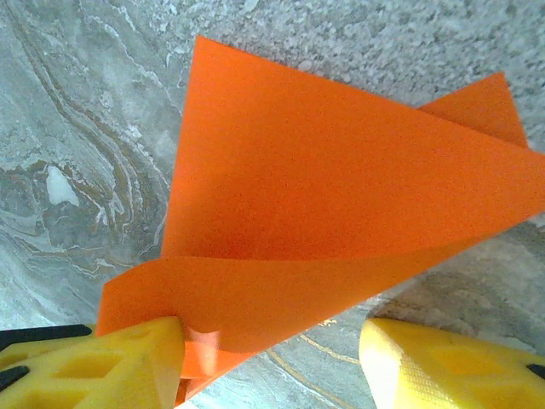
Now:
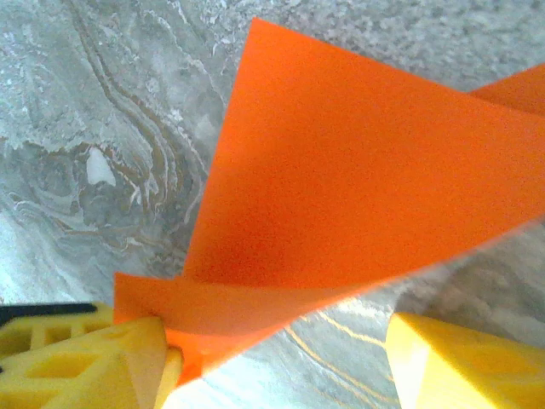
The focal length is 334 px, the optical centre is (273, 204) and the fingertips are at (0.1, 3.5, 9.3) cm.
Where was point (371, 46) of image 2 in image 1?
[335, 55]
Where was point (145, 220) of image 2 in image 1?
[114, 241]
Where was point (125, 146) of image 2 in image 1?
[84, 164]
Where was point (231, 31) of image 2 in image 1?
[184, 39]
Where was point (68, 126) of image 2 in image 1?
[22, 143]
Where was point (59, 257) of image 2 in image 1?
[29, 279]
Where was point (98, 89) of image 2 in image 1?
[49, 103]
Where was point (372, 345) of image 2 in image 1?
[355, 365]
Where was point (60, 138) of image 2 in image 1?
[16, 156]
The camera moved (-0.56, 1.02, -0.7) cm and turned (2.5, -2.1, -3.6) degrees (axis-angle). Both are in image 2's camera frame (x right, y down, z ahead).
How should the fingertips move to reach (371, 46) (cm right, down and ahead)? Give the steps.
Same point in image 1: (335, 55)
Lens distortion: small
With the camera's turn undone = (335, 55) rotated by (-2.5, 2.1, 3.6) degrees = (355, 76)
Disparity in y = 76 - 46 = 30 px
Pixels from centre = 76 - 204 = -128 px
Depth = (focal length * move down - pixels from centre * move ahead) / disparity = (334 * 1.02 - (-128) * (-0.7)) / 30 = (340.68 - 89.6) / 30 = 251.08 / 30 = 8.4 cm
Right of the camera = (x - centre x) * depth / focal length = (371 - 273) * 8.4 / 334 = 2.5 cm
Down from the camera = (y - centre y) * depth / focal length = (46 - 204) * 8.4 / 334 = -4.0 cm
From the fingertips = (right, down, depth) - fingertips = (2.5, -4.0, 8.4) - (0.1, 3.5, 9.3) = (2.4, -7.5, -0.9) cm
Between the fingers? no
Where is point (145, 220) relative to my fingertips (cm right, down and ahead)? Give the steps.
Same point in image 1: (114, 241)
Lens distortion: small
With the camera's turn undone = (114, 241) rotated by (-2.5, 2.1, 3.6) degrees = (126, 245)
Disparity in y = 245 - 220 = 25 px
Pixels from centre = 245 - 204 = 41 px
Depth = (focal length * move down - pixels from centre * move ahead) / disparity = (334 * 1.02 - 41 * (-0.7)) / 25 = (340.68 - (-28.7)) / 25 = 369.38 / 25 = 14.8 cm
Right of the camera = (x - centre x) * depth / focal length = (145 - 273) * 14.8 / 334 = -5.7 cm
Down from the camera = (y - centre y) * depth / focal length = (220 - 204) * 14.8 / 334 = 0.7 cm
From the fingertips = (right, down, depth) - fingertips = (-5.7, 0.7, 14.8) - (0.1, 3.5, 9.3) = (-5.8, -2.8, 5.5) cm
Between the fingers? no
